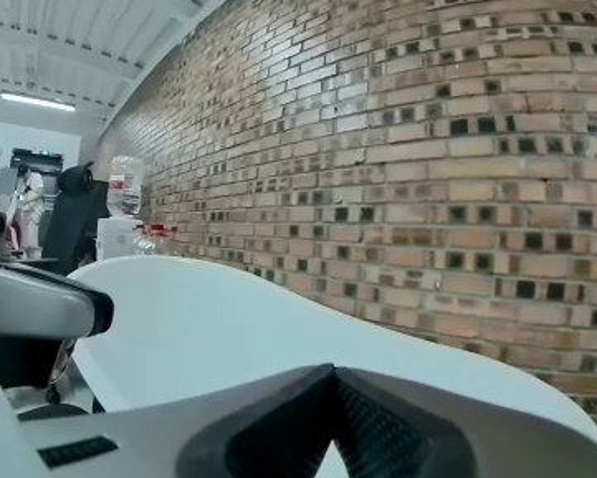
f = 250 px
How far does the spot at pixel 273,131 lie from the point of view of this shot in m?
1.02 m
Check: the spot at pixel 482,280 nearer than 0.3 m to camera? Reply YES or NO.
NO
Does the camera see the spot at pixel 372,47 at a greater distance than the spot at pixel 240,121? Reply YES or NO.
NO
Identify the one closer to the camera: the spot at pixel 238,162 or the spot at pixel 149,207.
the spot at pixel 238,162
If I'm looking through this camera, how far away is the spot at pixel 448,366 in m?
0.51 m
